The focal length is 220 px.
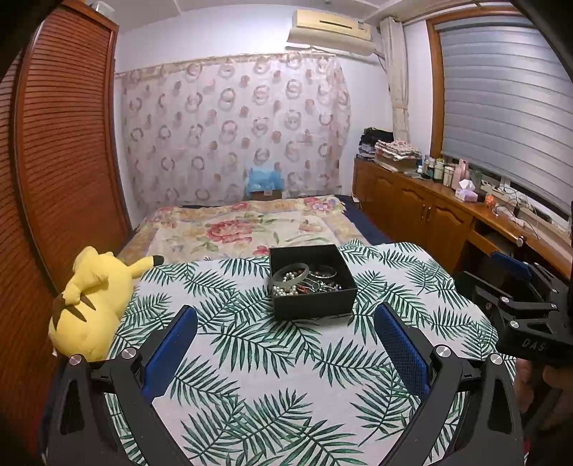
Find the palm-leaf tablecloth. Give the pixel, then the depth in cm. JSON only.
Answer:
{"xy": [251, 358], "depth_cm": 27.4}

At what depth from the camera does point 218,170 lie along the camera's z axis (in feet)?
6.604

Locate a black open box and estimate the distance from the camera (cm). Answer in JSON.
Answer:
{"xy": [315, 305], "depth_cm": 32.1}

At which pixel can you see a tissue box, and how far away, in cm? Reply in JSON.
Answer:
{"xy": [466, 195], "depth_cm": 102.6}

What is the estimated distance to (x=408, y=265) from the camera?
1.476 feet

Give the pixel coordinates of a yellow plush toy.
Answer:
(90,305)

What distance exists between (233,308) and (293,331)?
110 mm

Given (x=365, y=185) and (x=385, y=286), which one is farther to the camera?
(x=365, y=185)

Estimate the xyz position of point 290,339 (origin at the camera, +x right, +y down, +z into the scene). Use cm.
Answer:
(0.6, 14.0, 30.4)

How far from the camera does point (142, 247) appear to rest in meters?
0.954

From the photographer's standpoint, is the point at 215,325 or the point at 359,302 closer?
the point at 215,325

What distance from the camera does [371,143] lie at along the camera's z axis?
1936 millimetres

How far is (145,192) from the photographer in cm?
192.1

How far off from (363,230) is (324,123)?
4.399 feet

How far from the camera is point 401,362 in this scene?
78 mm

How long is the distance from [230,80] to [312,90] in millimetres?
801

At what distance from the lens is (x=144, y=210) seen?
200.6cm

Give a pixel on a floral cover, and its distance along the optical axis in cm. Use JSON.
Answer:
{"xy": [251, 226], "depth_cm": 127.1}

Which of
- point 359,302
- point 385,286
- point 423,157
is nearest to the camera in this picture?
point 359,302

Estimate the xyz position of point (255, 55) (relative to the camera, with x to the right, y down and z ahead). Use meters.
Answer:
(-0.293, -1.783, 1.508)

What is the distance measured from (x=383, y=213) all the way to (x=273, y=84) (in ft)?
5.274

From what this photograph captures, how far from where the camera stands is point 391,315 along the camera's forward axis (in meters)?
0.096
